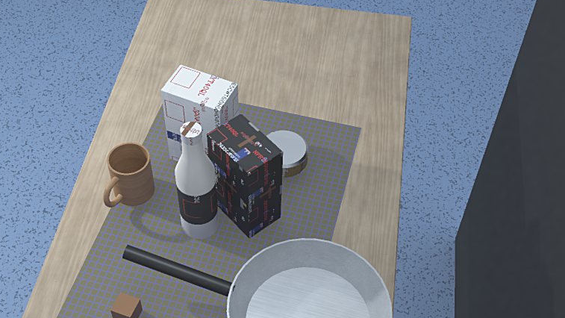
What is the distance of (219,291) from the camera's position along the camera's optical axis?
117.0 cm

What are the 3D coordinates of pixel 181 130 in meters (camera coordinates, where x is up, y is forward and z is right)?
(0.040, 1.115, -0.142)

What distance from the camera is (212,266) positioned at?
48.93 inches

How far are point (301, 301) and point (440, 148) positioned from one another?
1.34 metres

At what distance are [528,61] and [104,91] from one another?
4.741 feet

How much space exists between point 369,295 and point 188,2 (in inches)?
30.37

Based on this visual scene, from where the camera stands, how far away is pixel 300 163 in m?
1.34

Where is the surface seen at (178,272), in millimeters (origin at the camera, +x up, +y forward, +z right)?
(-168, 1168, -153)

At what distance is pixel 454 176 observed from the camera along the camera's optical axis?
2.37 m

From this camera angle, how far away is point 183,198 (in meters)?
1.20

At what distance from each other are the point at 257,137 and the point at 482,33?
5.902ft

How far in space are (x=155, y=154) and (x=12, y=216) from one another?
3.361 ft

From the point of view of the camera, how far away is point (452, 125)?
250.1 centimetres

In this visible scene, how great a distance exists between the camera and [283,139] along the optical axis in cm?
136.8

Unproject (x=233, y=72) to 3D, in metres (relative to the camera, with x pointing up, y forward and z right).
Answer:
(0.165, 1.522, -0.093)

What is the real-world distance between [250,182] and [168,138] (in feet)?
0.77

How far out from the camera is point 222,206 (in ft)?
4.26

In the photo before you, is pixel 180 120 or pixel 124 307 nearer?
pixel 124 307

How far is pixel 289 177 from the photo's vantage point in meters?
1.35
